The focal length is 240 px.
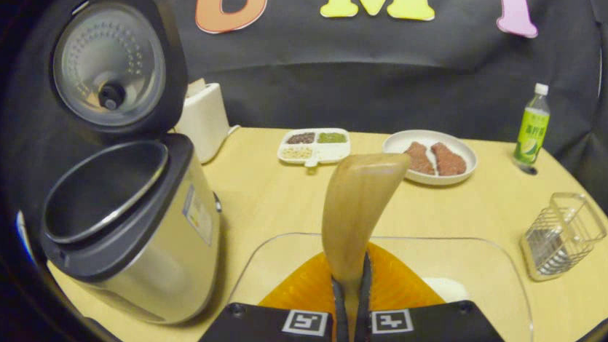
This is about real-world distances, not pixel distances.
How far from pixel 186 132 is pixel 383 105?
54.3 centimetres

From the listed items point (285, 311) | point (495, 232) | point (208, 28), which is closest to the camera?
point (285, 311)

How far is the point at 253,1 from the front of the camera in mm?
534

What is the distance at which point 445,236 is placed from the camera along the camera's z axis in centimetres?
26.9

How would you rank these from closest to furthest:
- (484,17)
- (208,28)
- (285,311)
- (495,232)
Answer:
(285,311) < (495,232) < (484,17) < (208,28)

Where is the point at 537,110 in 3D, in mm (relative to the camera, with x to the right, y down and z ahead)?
(468, -135, 276)

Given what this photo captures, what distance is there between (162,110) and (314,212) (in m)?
0.267

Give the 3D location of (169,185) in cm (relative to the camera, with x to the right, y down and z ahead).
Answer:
(-12.1, 1.6, 18.2)

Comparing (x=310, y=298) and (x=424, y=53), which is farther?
(x=424, y=53)

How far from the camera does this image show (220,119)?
0.575m

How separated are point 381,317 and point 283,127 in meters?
0.733

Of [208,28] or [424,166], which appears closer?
[424,166]

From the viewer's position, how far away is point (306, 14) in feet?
1.785

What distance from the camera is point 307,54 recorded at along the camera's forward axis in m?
0.611

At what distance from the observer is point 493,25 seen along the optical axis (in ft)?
1.258

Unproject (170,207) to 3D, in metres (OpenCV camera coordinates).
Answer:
(-0.116, 0.037, 0.175)

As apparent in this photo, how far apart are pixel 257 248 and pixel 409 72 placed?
633 mm

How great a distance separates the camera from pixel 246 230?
335mm

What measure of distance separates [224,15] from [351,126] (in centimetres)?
60.8

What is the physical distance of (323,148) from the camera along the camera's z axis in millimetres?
501

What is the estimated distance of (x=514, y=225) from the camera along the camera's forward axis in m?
0.242

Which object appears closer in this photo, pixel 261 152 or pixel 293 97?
pixel 261 152

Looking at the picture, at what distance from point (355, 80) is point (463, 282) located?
62.6cm
